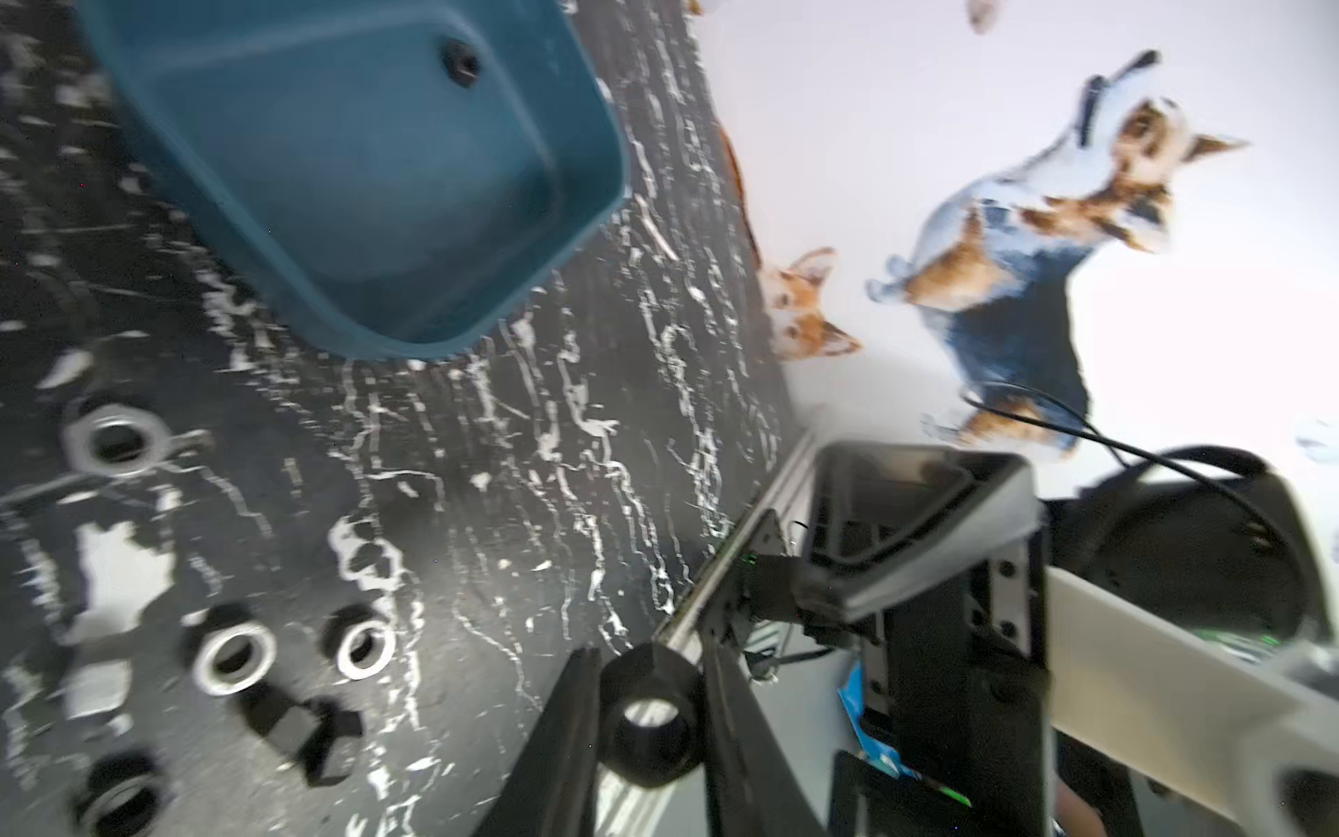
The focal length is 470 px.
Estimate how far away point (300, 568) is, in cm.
20.9
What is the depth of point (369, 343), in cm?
18.2
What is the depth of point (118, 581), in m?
0.168
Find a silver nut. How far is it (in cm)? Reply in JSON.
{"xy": [118, 443], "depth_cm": 17.1}
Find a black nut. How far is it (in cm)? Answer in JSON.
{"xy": [276, 716], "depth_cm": 18.1}
